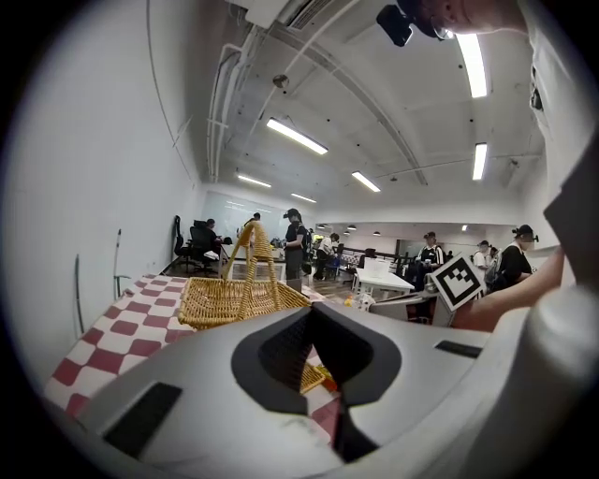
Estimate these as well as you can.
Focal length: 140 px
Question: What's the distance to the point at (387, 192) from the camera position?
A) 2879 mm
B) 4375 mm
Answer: B) 4375 mm

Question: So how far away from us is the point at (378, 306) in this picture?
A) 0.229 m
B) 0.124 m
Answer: A) 0.229 m

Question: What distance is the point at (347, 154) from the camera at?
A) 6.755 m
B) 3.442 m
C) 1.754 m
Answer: B) 3.442 m

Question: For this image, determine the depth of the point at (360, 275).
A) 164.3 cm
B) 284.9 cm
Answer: A) 164.3 cm

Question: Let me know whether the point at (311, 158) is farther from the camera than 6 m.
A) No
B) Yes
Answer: A) No

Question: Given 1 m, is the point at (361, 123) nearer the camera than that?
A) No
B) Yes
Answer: A) No

